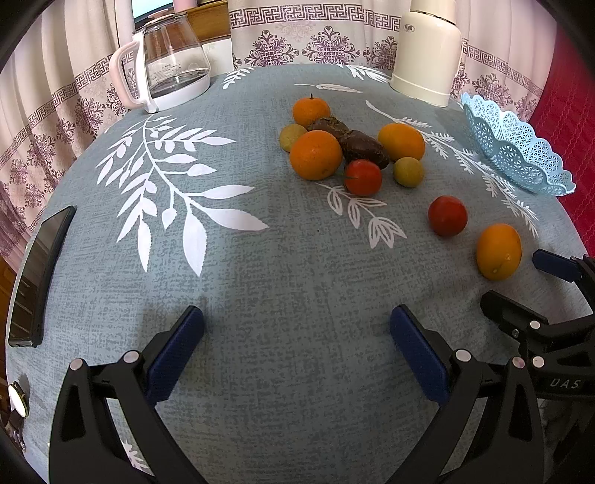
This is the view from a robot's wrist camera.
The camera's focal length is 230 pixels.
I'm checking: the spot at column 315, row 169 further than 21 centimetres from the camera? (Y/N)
N
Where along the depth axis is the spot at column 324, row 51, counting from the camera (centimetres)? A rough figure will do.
43
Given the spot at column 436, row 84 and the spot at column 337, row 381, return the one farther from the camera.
spot at column 436, row 84
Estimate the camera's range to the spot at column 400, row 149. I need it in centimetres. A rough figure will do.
17
